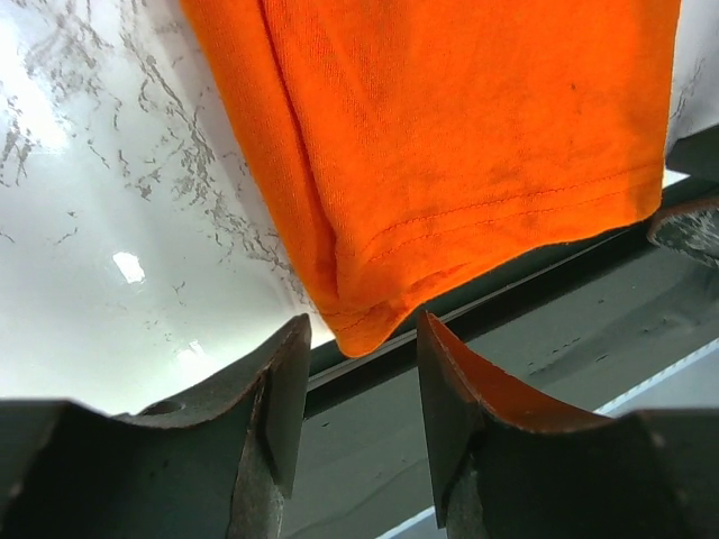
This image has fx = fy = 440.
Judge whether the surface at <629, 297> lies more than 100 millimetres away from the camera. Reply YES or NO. YES
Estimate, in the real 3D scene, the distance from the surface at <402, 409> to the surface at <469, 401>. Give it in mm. 132 millimetres
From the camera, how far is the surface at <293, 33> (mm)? 106 millimetres
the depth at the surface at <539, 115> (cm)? 15 centimetres
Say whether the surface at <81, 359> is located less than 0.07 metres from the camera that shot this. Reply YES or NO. NO
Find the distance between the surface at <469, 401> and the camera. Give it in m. 0.08 metres
